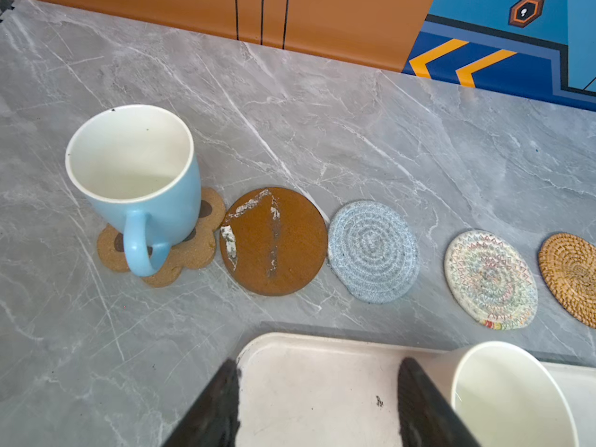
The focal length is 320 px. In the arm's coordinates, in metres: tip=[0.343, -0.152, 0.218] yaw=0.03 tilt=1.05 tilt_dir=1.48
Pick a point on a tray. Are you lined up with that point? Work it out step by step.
Tray: at (320, 384)
Where the gripper would land if lowered vertically: (266, 404)
Error right in the picture ≈ 0.044 m
Error up in the picture ≈ 0.013 m
Picture right, in the arm's axes = (cos(yaw), sin(yaw)) = (cos(0.03), sin(0.03)) = (1.000, 0.030)
Picture up, in the arm's axes = (-sin(yaw), cos(yaw)) = (-0.030, 1.000)
Move = error right × picture right + error up × picture up = 0.044 × (1.000, 0.030) + 0.013 × (-0.030, 1.000) = (0.044, 0.014) m
Target = tip + move = (0.343, -0.152) + (0.044, 0.014) = (0.387, -0.138) m
Length of the move = √(0.044² + 0.014²) = 0.046 m
Lined up (within 0.02 m)? 0.046 ≥ 0.02, so no
